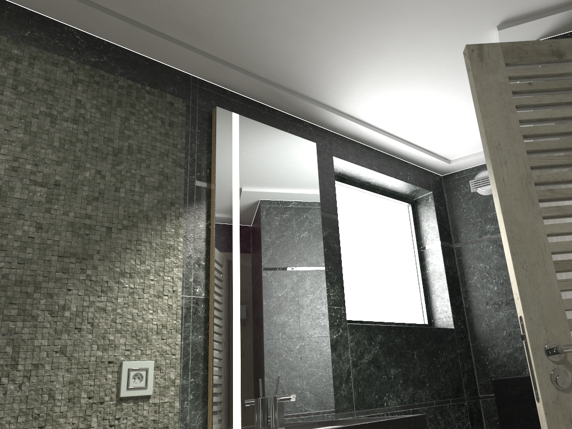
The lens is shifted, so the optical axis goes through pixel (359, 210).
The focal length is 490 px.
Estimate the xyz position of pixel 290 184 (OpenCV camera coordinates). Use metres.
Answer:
(-0.39, -0.15, 2.74)

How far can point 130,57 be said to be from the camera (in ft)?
7.65

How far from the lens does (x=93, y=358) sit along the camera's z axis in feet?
5.94

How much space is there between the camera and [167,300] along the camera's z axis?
2.08m

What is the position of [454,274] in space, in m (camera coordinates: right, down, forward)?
(0.73, 0.49, 3.73)

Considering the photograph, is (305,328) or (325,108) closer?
(305,328)

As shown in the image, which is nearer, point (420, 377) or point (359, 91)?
point (359, 91)

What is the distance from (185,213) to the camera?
7.47 ft

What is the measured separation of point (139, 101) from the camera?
2288 mm

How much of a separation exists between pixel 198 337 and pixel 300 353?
0.53 meters

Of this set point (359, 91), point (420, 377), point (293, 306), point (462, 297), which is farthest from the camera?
point (462, 297)

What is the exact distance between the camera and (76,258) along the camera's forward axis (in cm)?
188

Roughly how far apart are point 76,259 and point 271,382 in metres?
0.99

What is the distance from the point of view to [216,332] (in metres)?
2.15

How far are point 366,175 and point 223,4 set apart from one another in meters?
1.60

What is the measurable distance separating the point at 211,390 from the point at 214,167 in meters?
1.05

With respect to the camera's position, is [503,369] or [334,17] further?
[503,369]

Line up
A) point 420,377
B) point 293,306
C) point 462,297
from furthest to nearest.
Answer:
point 462,297
point 420,377
point 293,306

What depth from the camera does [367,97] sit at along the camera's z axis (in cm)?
296

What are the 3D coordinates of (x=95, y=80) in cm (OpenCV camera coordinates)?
(-117, -58, 217)

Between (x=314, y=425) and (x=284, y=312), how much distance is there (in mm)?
554

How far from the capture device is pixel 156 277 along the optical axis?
2077 mm

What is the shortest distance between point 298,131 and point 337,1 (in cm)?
95
